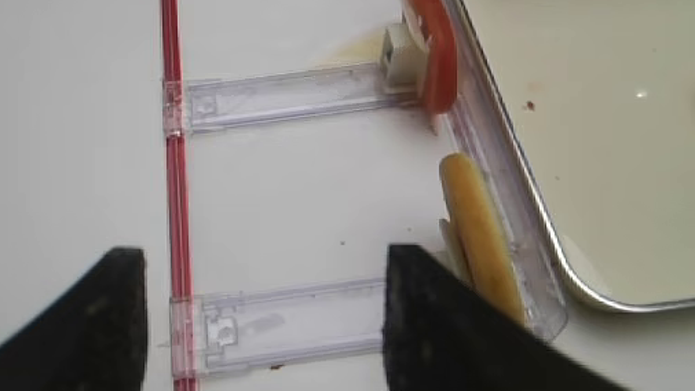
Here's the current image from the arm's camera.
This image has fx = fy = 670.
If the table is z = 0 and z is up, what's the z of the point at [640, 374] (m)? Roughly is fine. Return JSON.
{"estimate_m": 0.00}

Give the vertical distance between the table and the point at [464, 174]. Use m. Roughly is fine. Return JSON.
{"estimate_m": 0.08}

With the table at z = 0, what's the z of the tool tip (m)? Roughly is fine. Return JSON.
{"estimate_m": 0.21}

